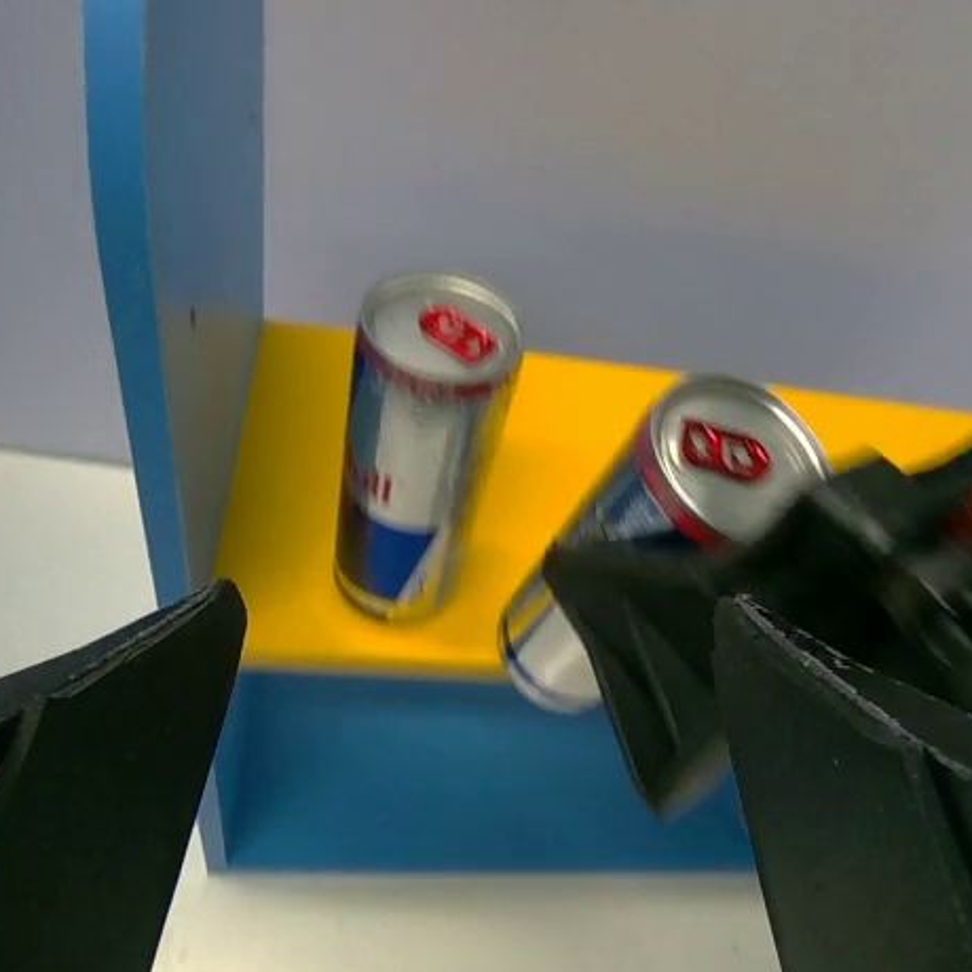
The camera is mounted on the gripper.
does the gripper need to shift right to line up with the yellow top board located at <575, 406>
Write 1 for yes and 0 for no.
1

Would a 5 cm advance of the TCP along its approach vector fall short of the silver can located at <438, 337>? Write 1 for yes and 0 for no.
1

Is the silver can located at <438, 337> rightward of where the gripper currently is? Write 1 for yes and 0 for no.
0

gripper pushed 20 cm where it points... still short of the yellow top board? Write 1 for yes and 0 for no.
1

